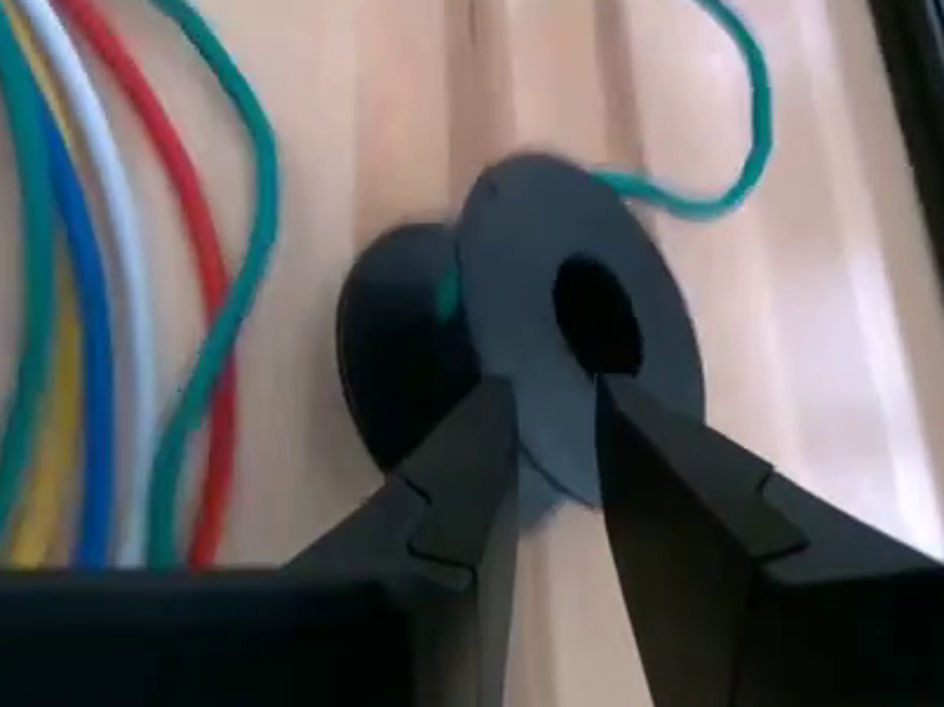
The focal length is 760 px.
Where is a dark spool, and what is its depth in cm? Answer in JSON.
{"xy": [520, 264], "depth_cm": 12.4}
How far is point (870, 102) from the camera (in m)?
0.29
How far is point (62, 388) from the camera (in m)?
0.12
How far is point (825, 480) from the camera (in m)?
0.21
